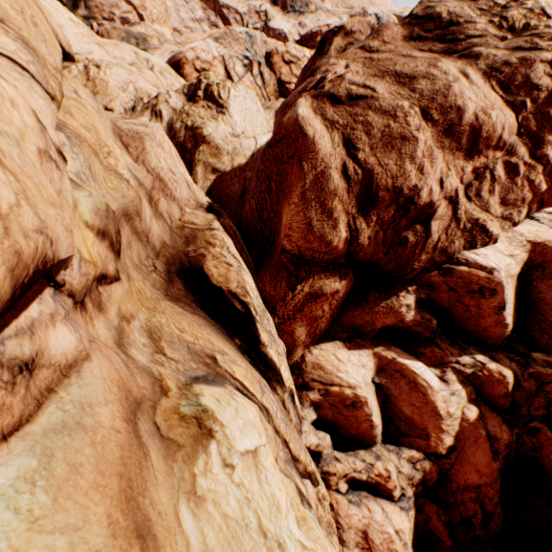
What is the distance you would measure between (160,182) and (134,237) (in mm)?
4943

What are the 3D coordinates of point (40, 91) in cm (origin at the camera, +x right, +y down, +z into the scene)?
(-521, -408, 677)

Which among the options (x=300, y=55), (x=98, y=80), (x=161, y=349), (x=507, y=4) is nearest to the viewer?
(x=161, y=349)

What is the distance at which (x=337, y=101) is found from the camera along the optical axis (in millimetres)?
12372

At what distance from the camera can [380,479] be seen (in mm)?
10349

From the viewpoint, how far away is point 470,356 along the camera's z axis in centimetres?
1141

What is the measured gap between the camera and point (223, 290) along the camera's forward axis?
9.68 metres

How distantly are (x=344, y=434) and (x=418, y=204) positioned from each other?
29.6 feet

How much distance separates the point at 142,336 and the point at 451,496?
1188 centimetres

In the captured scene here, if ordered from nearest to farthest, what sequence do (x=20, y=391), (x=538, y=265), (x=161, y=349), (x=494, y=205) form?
(x=20, y=391) < (x=161, y=349) < (x=538, y=265) < (x=494, y=205)

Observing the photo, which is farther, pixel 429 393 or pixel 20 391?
pixel 429 393

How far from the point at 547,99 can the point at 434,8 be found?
6.91 meters

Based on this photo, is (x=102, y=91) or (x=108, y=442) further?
(x=102, y=91)

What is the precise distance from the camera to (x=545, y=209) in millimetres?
13669

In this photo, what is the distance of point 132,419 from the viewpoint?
444 centimetres

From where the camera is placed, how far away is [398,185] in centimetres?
1096

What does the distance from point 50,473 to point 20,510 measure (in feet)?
1.15

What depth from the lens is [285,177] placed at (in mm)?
12152

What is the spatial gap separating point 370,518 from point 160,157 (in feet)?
53.5

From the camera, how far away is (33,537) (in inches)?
107

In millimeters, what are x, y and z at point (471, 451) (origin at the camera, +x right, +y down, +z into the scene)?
(6700, 6028, 10516)

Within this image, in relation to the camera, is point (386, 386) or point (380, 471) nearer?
point (380, 471)

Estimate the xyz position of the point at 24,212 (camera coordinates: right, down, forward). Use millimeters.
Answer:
(-2463, -616, 2963)
